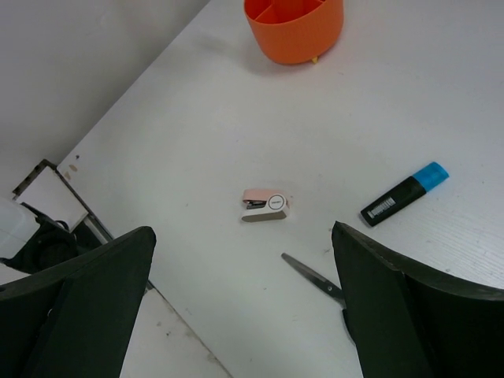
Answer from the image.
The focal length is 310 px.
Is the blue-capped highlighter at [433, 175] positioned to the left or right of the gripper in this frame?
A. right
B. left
A.
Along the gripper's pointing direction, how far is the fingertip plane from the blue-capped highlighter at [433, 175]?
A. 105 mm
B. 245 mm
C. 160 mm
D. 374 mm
C.
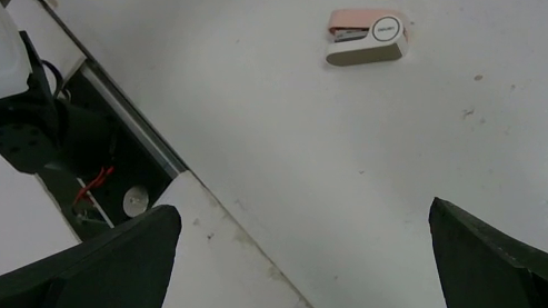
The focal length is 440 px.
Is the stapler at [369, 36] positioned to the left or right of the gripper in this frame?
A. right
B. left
A.
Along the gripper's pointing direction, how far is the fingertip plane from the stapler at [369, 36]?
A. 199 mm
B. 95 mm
A.
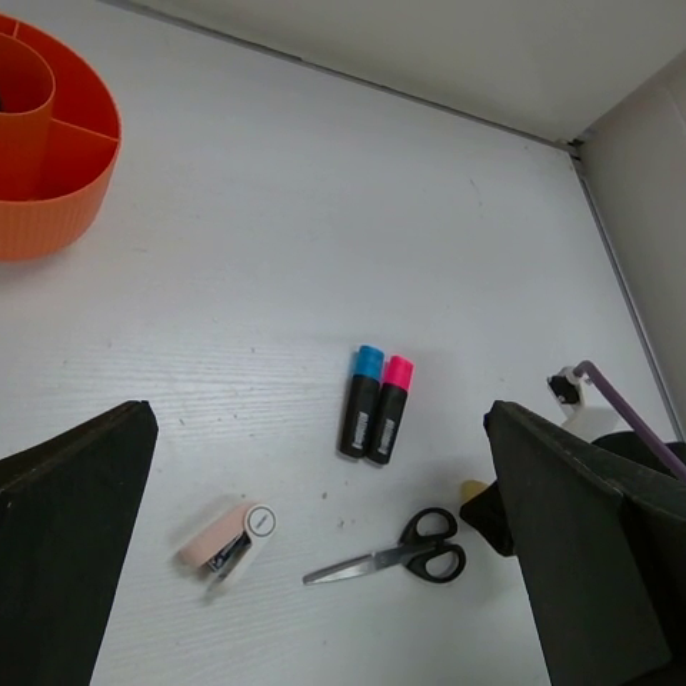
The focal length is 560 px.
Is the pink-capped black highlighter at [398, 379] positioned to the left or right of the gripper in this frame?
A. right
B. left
A.
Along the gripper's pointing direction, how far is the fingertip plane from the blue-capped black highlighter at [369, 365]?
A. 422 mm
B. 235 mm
B.
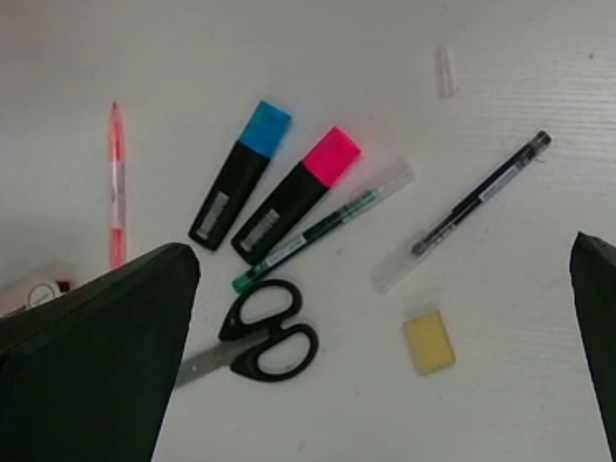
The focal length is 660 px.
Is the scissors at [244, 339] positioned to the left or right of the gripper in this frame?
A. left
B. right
A.
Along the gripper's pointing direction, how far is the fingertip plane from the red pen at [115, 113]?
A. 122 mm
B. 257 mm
B.
